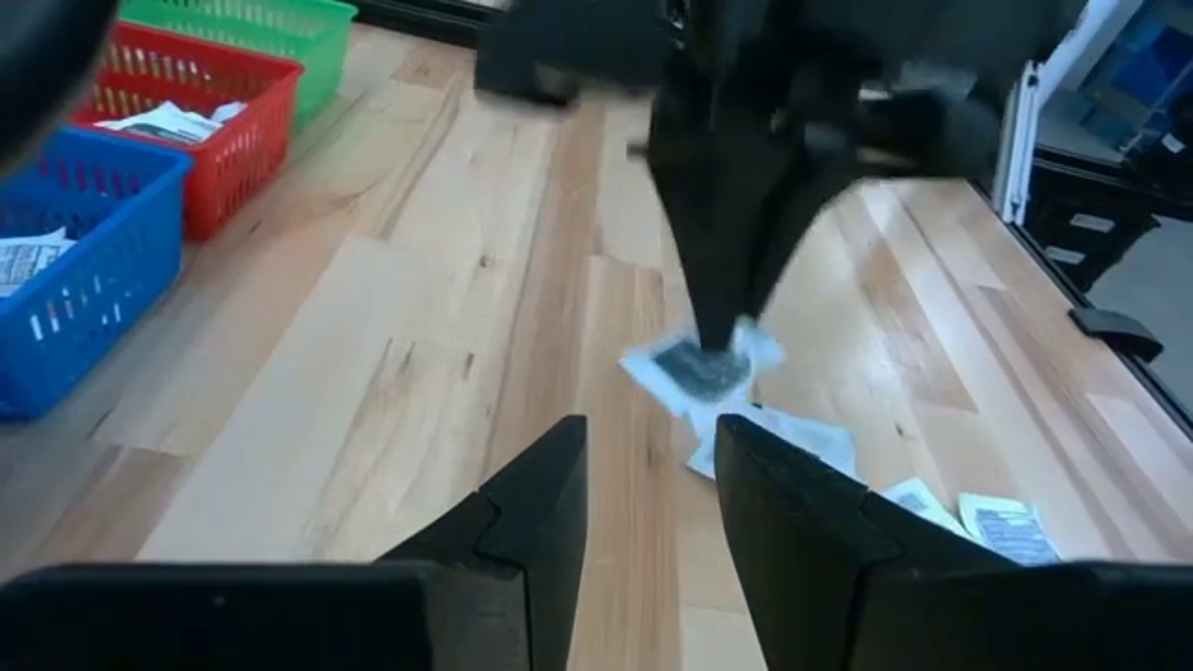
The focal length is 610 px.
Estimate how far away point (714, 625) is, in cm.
21.0
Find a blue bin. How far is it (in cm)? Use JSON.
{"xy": [97, 187], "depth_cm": 25.3}
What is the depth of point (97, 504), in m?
0.19
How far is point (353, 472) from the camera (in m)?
0.22
